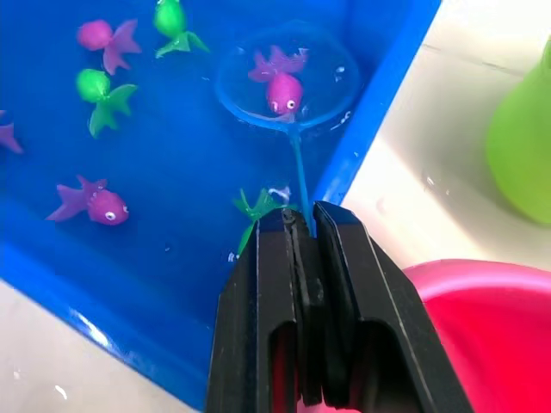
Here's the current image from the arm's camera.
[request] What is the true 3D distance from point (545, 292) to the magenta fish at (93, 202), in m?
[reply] Approximately 0.182 m
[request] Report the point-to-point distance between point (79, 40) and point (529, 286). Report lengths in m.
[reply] Approximately 0.250 m
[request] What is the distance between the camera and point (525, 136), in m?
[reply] Approximately 0.163 m
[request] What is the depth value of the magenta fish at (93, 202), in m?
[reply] Approximately 0.161 m
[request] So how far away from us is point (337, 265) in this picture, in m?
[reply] Approximately 0.063 m
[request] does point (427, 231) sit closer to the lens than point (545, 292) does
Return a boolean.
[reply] False
